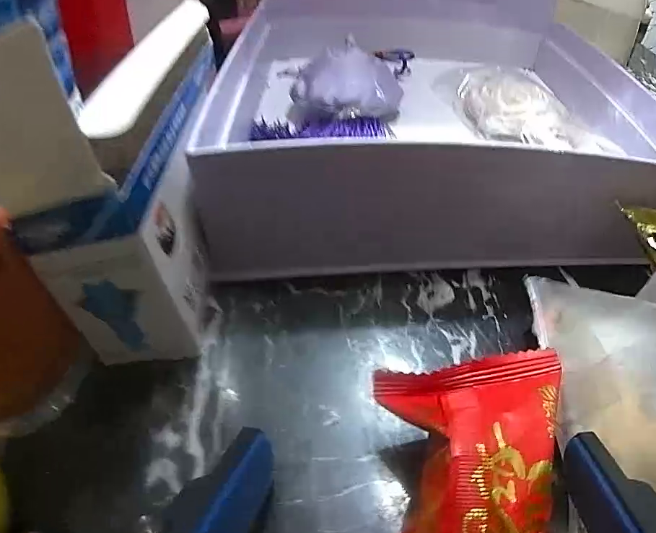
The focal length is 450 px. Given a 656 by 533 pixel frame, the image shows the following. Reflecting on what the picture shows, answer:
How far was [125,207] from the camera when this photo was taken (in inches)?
3.98

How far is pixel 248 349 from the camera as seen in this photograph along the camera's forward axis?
0.152m

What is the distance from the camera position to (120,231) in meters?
0.105

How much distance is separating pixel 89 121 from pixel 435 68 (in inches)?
10.86

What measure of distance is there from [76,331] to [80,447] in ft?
0.128

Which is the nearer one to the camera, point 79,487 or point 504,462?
point 504,462

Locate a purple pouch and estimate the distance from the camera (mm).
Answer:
(343, 87), 229 mm

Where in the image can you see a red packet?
(480,477)

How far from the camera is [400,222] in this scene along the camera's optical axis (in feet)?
0.508

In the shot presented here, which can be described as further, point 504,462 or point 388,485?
point 388,485

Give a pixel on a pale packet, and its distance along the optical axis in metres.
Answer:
[509,113], 0.230 metres

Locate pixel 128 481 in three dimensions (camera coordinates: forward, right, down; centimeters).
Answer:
(12.0, -6.7, 6.5)

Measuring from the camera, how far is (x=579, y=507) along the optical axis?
8.4cm

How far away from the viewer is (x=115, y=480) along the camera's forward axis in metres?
0.120

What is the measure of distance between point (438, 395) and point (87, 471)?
0.383ft

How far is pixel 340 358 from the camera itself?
0.148 m

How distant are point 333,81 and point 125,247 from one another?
16.3cm

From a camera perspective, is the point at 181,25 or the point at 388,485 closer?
the point at 388,485

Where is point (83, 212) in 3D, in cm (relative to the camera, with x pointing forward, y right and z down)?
(9.9, -6.2, -1.5)

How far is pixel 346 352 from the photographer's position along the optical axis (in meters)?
0.149
